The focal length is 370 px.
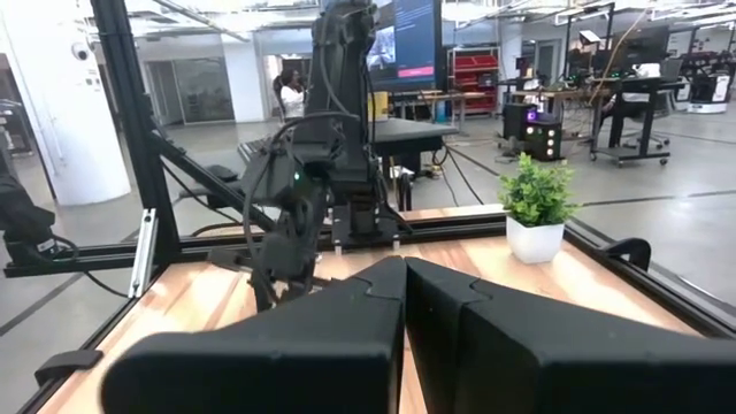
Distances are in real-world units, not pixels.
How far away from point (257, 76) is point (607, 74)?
3.811 metres

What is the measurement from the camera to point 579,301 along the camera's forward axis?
49.7 cm

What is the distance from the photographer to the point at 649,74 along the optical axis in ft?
11.842

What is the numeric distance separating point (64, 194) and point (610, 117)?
224.30 inches

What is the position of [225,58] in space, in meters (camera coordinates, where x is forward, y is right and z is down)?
(4.309, -1.645, -1.732)

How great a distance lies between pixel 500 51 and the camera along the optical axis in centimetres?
479.0

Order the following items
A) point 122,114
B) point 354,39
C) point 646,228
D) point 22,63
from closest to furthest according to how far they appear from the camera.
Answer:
point 354,39 < point 122,114 < point 646,228 < point 22,63

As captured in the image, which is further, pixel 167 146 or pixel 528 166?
pixel 167 146

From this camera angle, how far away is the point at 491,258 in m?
0.631

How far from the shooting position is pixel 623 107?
150.08 inches

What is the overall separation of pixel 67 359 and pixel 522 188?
2.071ft

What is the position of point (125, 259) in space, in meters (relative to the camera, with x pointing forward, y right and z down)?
(0.666, -0.434, 0.092)

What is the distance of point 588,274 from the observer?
0.561 m

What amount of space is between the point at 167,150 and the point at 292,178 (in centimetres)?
33.1

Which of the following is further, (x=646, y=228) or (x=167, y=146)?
(x=646, y=228)

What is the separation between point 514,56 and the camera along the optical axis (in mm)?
4837

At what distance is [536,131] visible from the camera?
424.4 cm

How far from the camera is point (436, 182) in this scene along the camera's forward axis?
11.940 ft

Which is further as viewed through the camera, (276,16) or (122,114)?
(276,16)

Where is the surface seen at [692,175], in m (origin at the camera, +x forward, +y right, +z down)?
(3.553, 3.110, -0.310)

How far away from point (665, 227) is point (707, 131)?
2997 mm

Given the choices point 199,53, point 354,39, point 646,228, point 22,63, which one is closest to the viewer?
point 354,39

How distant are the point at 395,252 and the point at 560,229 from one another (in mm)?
270
